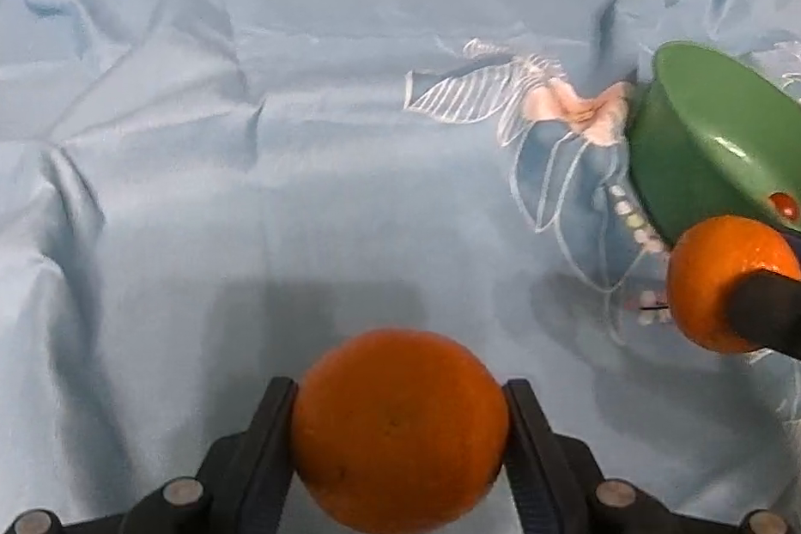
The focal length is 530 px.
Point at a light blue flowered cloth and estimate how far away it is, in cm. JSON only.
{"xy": [158, 123], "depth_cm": 23.2}
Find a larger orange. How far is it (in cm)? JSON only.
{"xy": [397, 421], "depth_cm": 9.1}
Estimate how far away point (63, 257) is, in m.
0.188
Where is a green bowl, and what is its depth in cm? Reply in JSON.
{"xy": [721, 130], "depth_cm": 36.8}
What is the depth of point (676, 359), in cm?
22.5
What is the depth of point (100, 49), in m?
0.287
